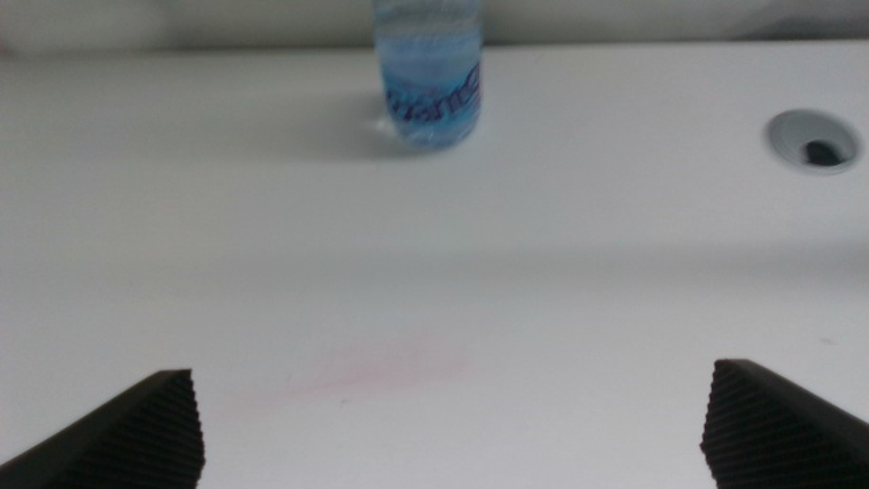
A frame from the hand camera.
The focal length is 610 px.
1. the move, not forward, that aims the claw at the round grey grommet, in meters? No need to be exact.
Right: 0.23 metres; up: 0.00 metres
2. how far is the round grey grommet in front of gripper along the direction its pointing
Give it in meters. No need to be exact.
0.29 metres
